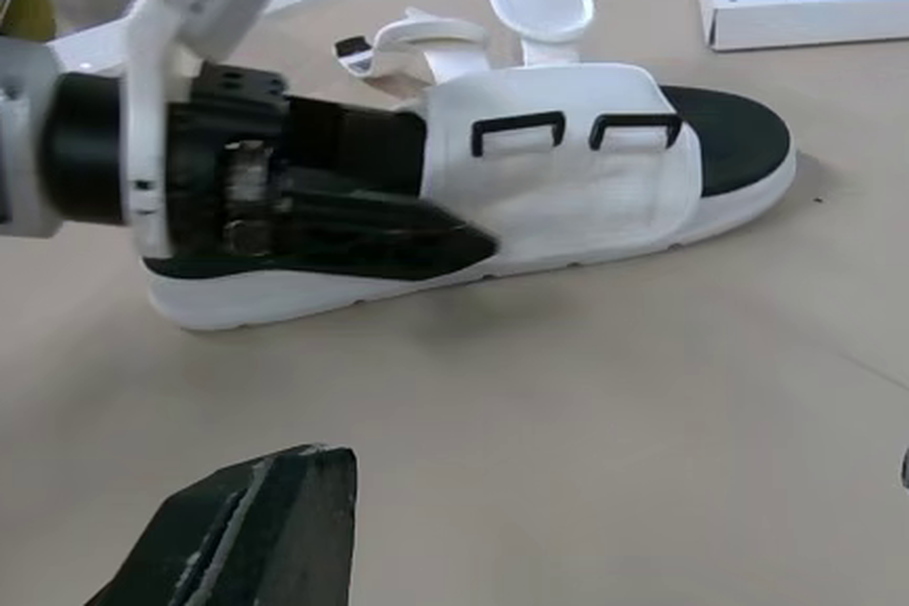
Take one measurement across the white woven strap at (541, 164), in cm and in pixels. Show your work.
Physical size ≈ 10.1 cm
Opposite edges: (424, 167), (699, 160)
Size in the image = √((699 − 424)² + (167 − 160)²) = 275 px
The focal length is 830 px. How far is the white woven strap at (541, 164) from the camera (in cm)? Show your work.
Distance from the camera = focal length × physical size ÷ size in the image = 830 × 10.1 ÷ 275 = 30.5 cm
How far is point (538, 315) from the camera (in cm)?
28.5
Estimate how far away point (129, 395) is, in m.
0.276
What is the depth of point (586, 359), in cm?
26.6
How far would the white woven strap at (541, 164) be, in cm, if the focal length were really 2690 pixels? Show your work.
Distance from the camera = focal length × physical size ÷ size in the image = 2690 × 10.1 ÷ 275 = 98.8 cm
